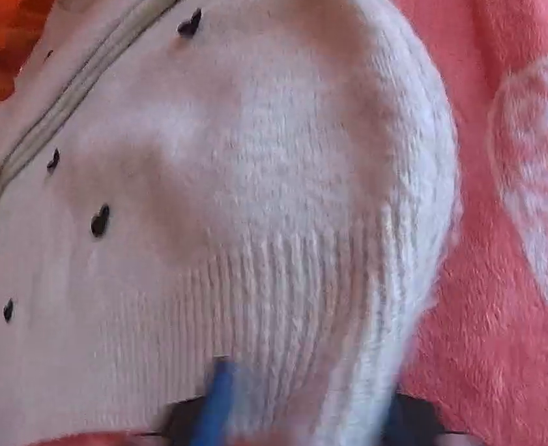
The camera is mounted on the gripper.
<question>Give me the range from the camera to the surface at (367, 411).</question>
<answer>Approximately 9.2 centimeters</answer>
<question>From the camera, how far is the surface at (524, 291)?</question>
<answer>Approximately 9.9 centimeters</answer>
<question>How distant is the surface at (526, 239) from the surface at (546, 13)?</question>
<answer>Approximately 9.3 centimeters</answer>
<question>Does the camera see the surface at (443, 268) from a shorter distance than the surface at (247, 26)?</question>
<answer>Yep</answer>
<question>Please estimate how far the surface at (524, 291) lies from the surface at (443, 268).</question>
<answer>Approximately 2.7 centimeters</answer>
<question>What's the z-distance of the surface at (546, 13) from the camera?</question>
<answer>Approximately 11.3 centimeters</answer>
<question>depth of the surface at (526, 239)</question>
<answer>Approximately 10.3 centimeters</answer>
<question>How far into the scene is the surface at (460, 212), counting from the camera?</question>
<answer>Approximately 11.8 centimeters</answer>
